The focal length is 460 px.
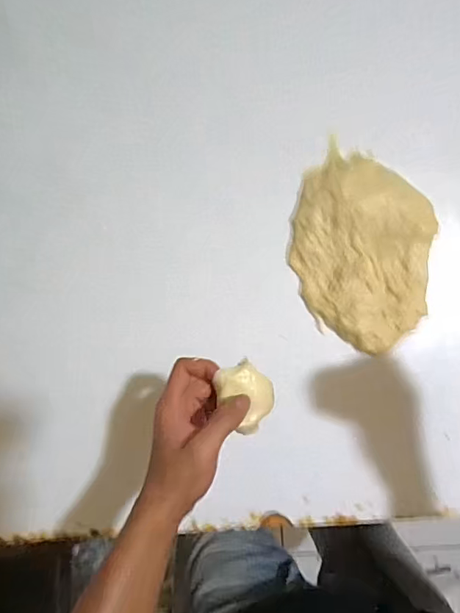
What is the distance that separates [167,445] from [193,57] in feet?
2.328

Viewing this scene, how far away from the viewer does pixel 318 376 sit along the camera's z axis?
61.4 centimetres

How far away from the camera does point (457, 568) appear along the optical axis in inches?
50.65

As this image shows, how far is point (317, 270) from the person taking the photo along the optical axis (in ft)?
1.916

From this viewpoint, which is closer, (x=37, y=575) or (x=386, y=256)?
(x=386, y=256)

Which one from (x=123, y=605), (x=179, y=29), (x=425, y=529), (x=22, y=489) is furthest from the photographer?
(x=425, y=529)

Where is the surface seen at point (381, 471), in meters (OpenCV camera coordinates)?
(0.188, 0.204, 0.575)

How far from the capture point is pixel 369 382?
23.35 inches

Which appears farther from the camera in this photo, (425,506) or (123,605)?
(425,506)

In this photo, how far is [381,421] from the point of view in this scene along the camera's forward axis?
0.584m

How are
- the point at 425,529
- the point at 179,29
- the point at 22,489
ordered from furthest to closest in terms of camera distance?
the point at 425,529, the point at 179,29, the point at 22,489

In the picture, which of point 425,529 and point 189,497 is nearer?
point 189,497

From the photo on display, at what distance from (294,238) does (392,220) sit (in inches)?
4.75

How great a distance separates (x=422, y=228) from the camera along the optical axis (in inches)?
22.50

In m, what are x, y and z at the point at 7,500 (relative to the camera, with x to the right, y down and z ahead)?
(-0.304, 0.266, 0.637)

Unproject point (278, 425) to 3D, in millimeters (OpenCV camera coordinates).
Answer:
(65, 158, 616)

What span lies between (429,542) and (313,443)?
1.059 m

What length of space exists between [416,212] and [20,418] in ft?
1.982

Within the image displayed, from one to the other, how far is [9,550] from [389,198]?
715mm

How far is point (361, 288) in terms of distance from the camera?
0.570 metres

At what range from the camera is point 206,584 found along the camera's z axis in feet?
1.984

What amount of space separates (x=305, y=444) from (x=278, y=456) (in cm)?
3.9

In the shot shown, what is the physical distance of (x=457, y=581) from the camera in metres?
1.266
